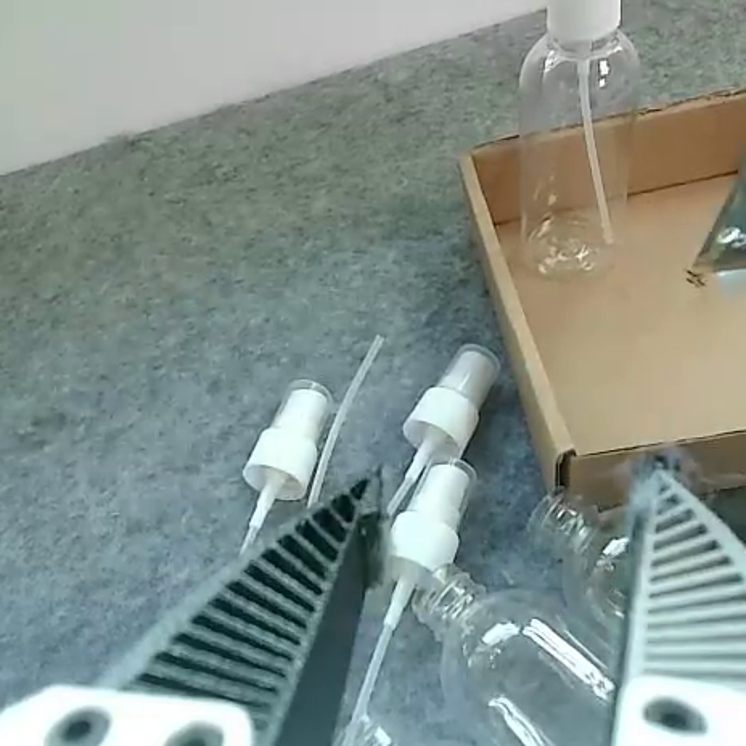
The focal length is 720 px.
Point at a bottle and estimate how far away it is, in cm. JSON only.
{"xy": [581, 73], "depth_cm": 23.8}
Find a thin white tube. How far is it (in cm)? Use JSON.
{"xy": [377, 344], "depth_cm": 29.8}
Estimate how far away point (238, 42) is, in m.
0.409
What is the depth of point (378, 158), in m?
0.374
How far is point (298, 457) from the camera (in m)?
0.252
